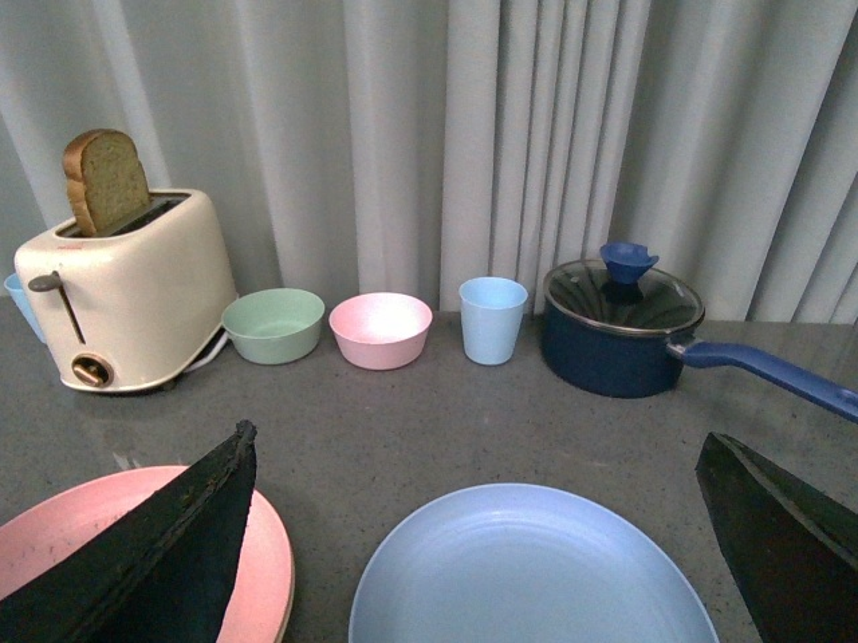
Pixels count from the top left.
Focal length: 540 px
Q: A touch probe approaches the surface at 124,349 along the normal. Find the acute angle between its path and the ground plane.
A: 3 degrees
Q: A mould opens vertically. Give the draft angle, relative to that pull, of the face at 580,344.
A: 2 degrees
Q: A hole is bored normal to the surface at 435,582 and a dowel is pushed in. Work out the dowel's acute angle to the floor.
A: 81 degrees
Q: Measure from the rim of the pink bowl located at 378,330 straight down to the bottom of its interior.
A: 0.040m
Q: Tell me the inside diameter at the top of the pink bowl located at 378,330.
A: 0.111m
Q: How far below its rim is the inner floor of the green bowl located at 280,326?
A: 0.036m
